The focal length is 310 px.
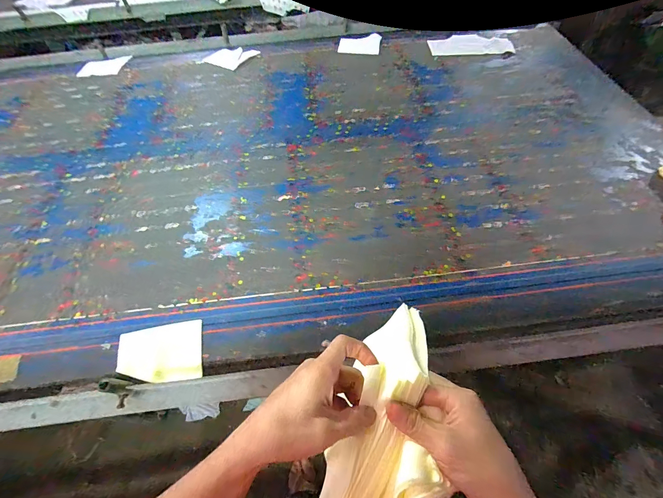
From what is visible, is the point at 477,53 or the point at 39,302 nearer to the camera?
the point at 39,302

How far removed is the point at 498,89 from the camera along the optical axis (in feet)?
3.44

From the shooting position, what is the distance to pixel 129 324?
591 mm

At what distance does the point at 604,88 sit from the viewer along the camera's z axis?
1017 mm

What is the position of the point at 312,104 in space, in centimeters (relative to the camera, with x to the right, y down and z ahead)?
(-6.1, -46.8, 99.9)

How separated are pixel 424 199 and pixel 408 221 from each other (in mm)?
83

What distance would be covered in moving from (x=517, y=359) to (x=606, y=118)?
2.791ft

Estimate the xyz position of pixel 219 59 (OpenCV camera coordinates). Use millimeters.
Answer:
(-447, -755, 1224)

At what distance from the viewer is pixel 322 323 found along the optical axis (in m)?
0.59

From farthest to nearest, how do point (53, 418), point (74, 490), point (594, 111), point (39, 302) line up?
point (594, 111)
point (39, 302)
point (53, 418)
point (74, 490)

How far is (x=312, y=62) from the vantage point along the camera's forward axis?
1155mm

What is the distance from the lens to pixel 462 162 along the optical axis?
0.82m

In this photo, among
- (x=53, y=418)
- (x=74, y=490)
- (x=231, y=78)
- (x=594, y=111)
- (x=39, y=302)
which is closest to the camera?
(x=74, y=490)

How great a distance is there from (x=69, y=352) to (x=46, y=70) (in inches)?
51.90

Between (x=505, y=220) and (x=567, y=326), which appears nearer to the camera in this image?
(x=567, y=326)

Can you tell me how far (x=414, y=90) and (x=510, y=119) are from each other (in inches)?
12.52

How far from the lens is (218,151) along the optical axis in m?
0.88

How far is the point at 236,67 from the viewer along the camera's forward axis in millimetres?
1193

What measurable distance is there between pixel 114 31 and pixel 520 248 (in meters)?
2.26

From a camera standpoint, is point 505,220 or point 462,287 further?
point 505,220

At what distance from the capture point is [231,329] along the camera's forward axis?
0.59 m

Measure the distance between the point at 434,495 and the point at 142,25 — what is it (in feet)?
7.72

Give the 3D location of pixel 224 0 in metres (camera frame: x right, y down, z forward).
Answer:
(-0.565, -1.310, 1.623)
